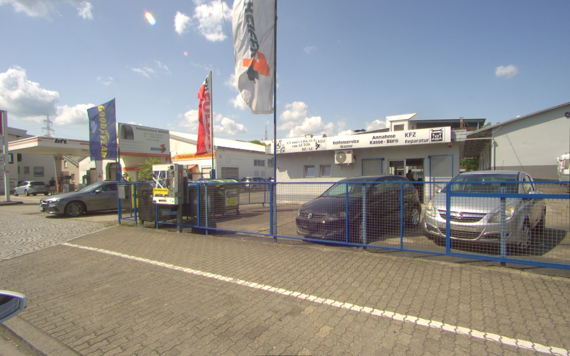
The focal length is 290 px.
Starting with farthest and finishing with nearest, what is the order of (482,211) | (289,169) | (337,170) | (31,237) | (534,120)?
(534,120) → (289,169) → (337,170) → (31,237) → (482,211)

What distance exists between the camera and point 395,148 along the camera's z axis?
45.5 ft

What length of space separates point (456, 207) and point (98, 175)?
30912mm

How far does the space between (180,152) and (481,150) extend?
42.5 metres

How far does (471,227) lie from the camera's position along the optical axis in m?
4.97

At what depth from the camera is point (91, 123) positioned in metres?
16.7

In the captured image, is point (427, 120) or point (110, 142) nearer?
point (110, 142)

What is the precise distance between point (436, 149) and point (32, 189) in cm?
3581

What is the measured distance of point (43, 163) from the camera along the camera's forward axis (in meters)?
49.4

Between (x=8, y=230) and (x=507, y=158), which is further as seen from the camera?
(x=507, y=158)

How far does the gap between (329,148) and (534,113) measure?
23.0 metres

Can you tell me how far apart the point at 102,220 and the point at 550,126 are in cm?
3398

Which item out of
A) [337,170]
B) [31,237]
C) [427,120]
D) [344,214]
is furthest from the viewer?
[427,120]

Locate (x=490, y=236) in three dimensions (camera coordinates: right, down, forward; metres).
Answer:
(3.07, 0.77, 4.36)

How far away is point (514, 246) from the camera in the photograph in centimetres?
484

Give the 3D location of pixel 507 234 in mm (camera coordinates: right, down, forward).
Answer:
(3202, 709, 4196)

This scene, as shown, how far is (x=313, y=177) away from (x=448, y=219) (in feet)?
38.7

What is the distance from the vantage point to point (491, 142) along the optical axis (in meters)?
29.6

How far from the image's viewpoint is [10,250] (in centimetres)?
632

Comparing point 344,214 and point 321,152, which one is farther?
point 321,152

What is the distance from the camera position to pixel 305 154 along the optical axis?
645 inches

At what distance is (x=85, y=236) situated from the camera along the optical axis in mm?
7513

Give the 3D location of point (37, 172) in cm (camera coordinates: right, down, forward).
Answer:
(-4154, -177, 4877)
